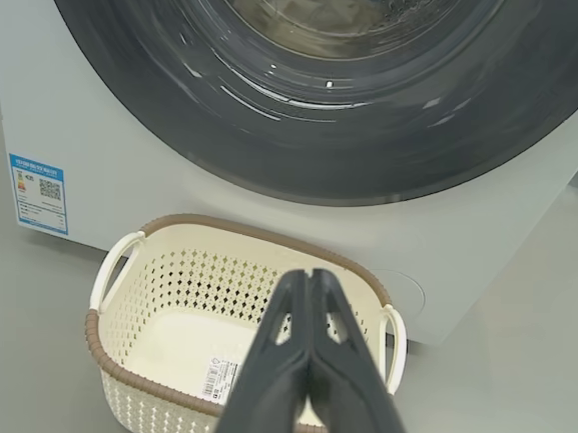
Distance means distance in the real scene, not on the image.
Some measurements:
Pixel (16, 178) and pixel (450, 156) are 50 cm apart.
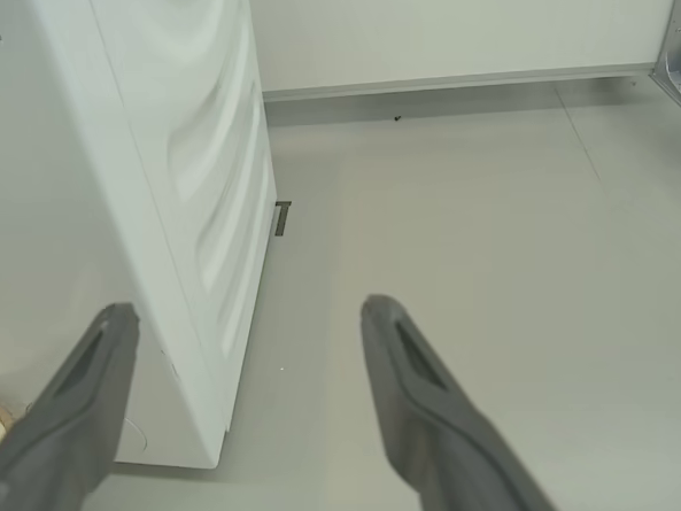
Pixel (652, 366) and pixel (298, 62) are 64 cm apart.
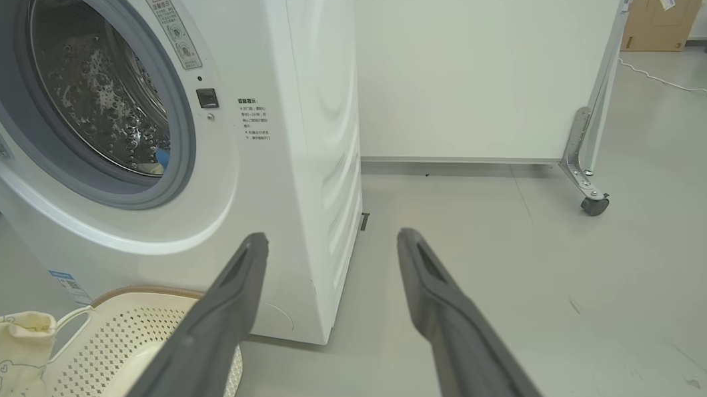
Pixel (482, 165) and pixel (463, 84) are 34 cm apart.
